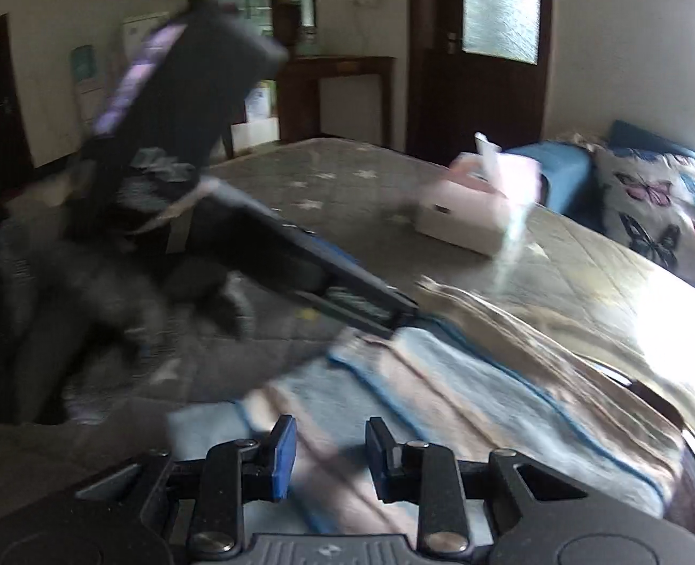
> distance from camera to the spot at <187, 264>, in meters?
0.133 meters.
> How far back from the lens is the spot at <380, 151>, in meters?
0.602 meters.
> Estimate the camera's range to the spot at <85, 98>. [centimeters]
320.3 centimeters.
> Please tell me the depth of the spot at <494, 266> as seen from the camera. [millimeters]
325 millimeters.
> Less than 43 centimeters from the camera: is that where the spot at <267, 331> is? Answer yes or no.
Yes.
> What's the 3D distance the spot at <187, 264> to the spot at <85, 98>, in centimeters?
453.1 centimeters.
